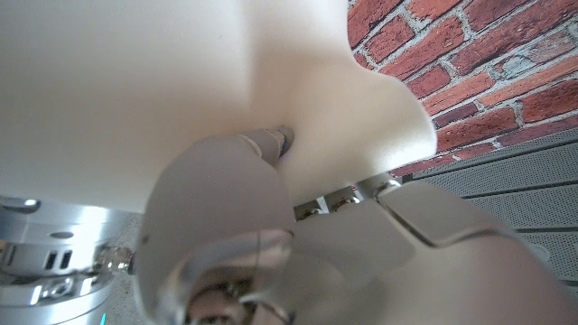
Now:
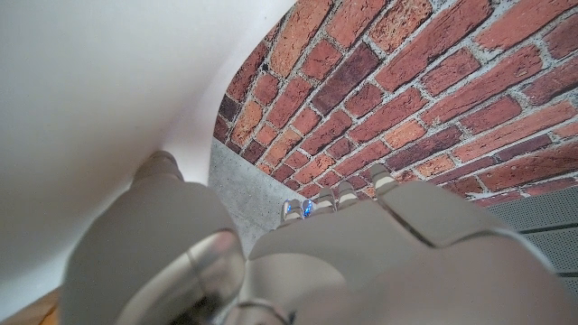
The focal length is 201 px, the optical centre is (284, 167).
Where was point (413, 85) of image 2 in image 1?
[358, 51]
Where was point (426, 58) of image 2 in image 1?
[368, 23]
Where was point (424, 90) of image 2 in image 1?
[369, 56]
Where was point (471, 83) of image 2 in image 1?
[408, 51]
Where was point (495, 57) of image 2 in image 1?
[426, 26]
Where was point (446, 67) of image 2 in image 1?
[386, 34]
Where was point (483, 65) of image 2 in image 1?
[417, 34]
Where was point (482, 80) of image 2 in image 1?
[417, 49]
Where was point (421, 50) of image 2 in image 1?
[363, 15]
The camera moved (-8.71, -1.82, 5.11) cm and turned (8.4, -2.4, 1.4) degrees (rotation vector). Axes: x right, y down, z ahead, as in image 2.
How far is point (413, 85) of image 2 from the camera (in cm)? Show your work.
Same point in image 1: (358, 51)
Lens distortion: small, but non-square pixels can throw off triangulation
Depth by eye ≈ 41.8 cm
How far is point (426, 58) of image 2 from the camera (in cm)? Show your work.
Same point in image 1: (368, 23)
Lens distortion: small, but non-square pixels can throw off triangulation
Depth by eye ≈ 37.7 cm
